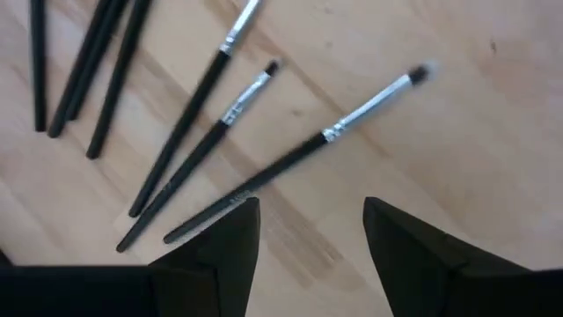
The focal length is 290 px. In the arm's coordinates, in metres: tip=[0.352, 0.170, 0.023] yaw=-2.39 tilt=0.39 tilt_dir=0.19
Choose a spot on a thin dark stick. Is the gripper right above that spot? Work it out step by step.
Thin dark stick: at (132, 36)
Spot straight below the gripper: (322, 193)
Error right in the image ≈ -0.102 m
Error up in the image ≈ 0.076 m
Image right, in the arm's axes = (cos(yaw), sin(yaw)) = (cos(-2.39), sin(-2.39)) = (-0.731, -0.683)
Image up, in the arm's axes = (-sin(yaw), cos(yaw)) = (0.683, -0.731)
Move = error right × image right + error up × image up = -0.102 × (-0.731, -0.683) + 0.076 × (0.683, -0.731) = (0.126, 0.014) m
Goal = tip + move = (0.352, 0.170) + (0.126, 0.014) = (0.478, 0.184) m
Distance to move = √(0.126² + 0.014²) = 0.127 m
Lined up (within 0.02 m)? 0.127 ≥ 0.02, so no
